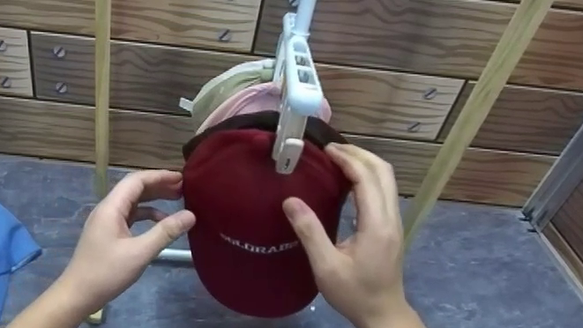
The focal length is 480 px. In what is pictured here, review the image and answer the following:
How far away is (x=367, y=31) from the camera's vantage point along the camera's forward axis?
2.543ft

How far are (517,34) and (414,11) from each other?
0.241 m

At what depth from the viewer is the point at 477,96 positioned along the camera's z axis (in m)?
0.596

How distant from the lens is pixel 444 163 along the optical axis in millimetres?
647

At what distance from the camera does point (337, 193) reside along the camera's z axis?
458 millimetres

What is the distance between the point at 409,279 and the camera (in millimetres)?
790

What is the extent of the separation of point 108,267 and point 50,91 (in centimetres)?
47.4

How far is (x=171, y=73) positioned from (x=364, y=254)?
1.534 ft

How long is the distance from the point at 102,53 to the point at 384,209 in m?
0.310

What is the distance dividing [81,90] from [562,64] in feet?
2.540

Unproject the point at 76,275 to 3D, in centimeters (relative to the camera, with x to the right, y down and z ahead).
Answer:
(-18.6, 9.8, 39.1)

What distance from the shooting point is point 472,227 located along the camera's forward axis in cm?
94.3

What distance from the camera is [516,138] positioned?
949 mm

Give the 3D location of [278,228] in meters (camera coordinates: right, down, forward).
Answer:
(-0.012, 0.059, 0.451)

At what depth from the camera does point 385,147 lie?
924 millimetres

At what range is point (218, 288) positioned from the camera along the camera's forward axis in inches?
21.16

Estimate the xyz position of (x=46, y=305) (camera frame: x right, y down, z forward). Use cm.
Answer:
(-20.8, 12.3, 37.8)
